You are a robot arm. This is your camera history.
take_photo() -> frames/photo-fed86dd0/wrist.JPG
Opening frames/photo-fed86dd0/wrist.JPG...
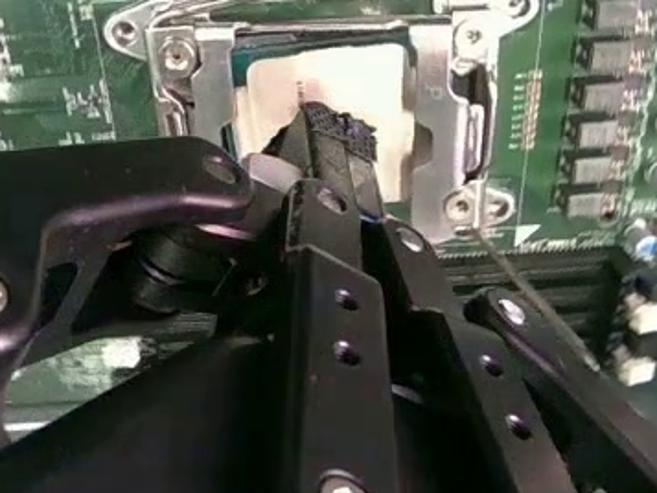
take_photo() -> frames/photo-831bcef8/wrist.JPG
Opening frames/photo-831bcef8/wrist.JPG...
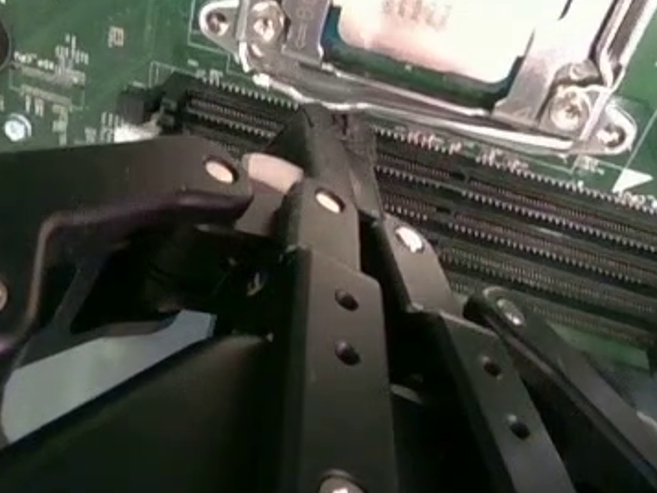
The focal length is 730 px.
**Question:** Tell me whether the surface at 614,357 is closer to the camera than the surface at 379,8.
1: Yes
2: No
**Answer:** 2

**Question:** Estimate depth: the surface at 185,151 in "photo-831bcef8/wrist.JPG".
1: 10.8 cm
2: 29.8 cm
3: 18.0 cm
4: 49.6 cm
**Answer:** 1

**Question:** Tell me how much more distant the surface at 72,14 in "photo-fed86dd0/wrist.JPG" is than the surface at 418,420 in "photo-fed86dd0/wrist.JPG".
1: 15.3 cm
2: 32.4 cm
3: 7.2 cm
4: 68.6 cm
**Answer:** 3

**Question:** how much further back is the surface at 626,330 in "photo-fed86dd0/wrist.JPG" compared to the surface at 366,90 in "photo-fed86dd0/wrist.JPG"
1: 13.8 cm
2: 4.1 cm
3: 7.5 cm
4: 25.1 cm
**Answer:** 2

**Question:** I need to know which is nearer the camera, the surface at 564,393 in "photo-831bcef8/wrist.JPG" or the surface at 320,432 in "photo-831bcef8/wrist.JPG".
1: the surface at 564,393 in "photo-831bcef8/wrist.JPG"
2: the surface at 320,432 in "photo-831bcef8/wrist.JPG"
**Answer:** 2

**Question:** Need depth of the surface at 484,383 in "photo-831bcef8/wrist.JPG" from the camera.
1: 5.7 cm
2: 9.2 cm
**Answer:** 2

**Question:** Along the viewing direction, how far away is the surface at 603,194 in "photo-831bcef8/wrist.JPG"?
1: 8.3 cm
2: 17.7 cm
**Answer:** 2

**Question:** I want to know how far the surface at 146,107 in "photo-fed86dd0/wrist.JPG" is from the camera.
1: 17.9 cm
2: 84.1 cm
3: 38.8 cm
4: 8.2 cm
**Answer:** 1

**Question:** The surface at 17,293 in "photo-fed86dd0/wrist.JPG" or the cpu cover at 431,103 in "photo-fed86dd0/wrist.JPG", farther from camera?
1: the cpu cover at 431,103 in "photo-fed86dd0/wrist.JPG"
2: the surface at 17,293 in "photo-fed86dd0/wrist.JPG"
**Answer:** 1

